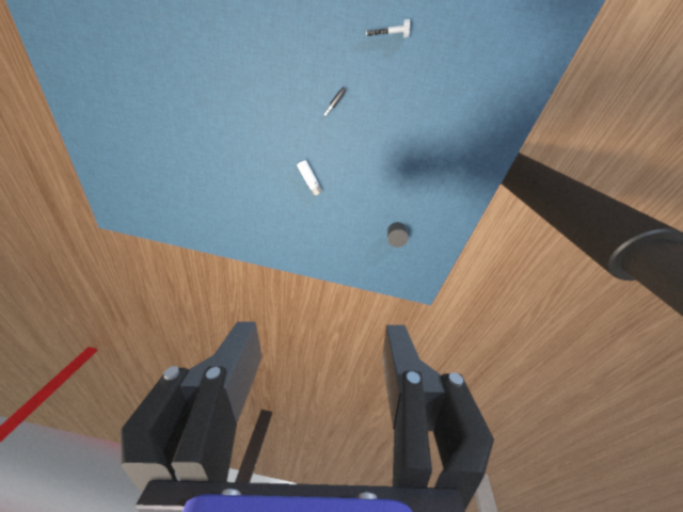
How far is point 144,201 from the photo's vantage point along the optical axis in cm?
43.8

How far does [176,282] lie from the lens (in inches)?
59.04

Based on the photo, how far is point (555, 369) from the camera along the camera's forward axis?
4.960ft

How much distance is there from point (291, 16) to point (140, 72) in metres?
0.213

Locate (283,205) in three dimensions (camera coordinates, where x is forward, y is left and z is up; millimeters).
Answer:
(409, 94, 82)

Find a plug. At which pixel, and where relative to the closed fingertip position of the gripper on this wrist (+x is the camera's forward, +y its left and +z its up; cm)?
(336, 99), offset (18.8, -0.4, 23.4)

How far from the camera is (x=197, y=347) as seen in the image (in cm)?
186.1

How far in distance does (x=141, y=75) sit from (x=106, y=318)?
2150 mm

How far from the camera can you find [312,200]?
398mm

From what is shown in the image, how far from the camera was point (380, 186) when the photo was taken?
37.2 centimetres

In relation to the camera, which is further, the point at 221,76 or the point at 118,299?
the point at 118,299

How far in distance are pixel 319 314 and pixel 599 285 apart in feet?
4.489

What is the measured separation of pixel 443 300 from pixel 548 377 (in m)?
0.930

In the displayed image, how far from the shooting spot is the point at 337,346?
164.7 cm

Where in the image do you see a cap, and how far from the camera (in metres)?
(397, 235), 0.384 metres

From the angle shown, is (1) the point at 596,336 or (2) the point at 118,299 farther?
(2) the point at 118,299

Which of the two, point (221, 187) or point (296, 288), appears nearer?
point (221, 187)

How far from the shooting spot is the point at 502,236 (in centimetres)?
108.5

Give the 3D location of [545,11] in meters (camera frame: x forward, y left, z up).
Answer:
(0.253, -0.205, 0.245)

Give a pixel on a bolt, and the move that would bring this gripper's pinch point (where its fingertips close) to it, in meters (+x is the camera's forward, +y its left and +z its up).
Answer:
[393,30], offset (0.145, -0.065, 0.281)

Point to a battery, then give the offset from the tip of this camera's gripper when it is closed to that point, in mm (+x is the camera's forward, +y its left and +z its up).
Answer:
(310, 177), offset (241, 35, 155)
